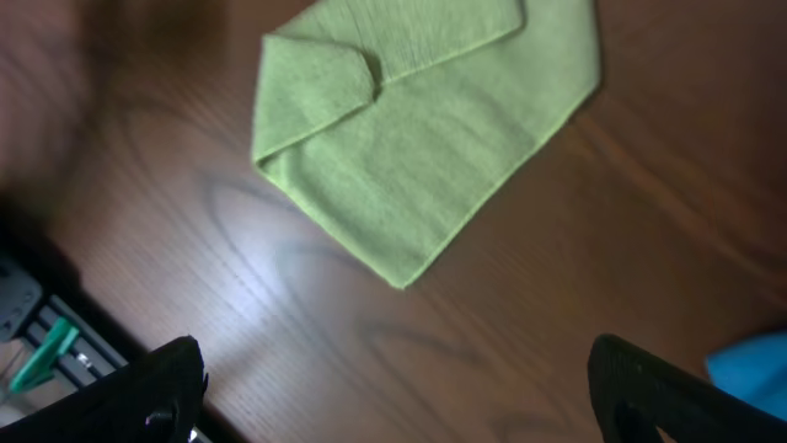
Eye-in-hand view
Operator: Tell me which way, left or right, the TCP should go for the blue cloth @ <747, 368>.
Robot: right
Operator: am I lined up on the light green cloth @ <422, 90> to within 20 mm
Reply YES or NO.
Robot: NO
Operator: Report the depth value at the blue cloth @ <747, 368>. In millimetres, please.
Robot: 289 mm
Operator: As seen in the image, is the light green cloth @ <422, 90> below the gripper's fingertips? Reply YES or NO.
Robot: NO
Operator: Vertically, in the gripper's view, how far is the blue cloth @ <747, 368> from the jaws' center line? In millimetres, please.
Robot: down by 148 mm
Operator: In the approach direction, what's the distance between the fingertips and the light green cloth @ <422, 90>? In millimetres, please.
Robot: 278 mm
